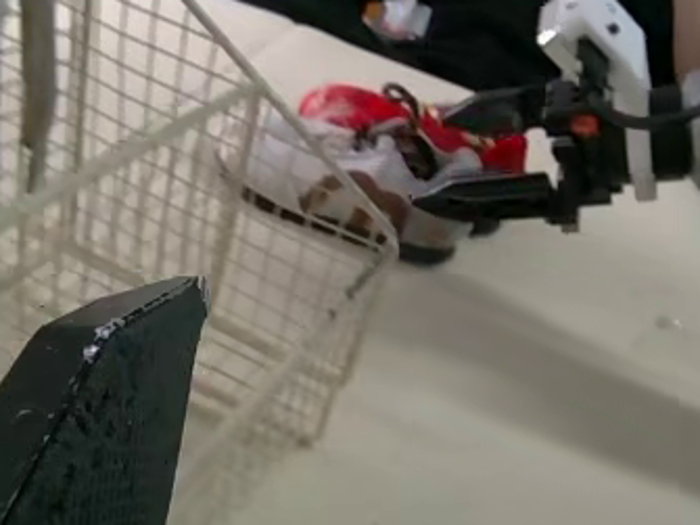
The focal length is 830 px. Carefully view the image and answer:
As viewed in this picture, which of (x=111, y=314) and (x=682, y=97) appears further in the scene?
(x=682, y=97)

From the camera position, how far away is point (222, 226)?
0.33 metres

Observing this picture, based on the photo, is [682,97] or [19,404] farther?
[682,97]

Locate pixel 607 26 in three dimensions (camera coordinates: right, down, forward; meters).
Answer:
(0.117, -0.107, 0.364)

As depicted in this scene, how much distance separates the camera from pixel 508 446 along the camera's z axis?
377 mm

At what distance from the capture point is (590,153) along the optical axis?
0.39m

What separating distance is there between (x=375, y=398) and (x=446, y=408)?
0.03 metres

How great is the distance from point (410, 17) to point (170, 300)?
1.20 m

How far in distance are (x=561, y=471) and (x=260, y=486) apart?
13.8 centimetres

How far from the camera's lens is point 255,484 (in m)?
0.33

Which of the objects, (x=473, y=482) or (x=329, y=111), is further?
(x=329, y=111)

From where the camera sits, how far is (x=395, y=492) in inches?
13.42

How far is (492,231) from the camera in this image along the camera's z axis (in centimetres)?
52.2

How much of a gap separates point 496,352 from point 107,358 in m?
0.37

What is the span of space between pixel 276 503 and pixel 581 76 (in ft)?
0.75

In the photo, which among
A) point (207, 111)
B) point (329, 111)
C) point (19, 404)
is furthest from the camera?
point (329, 111)

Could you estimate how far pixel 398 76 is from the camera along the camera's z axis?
0.70 meters

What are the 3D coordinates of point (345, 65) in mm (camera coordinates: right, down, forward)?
(-2, -163, 684)

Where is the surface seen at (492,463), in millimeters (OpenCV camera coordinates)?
(64, 89, 366)

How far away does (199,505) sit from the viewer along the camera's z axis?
315 mm

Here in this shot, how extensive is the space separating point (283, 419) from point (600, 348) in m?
0.20

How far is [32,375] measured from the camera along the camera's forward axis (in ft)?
0.24

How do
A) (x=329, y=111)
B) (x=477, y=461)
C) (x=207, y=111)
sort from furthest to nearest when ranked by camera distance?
(x=329, y=111) > (x=477, y=461) > (x=207, y=111)
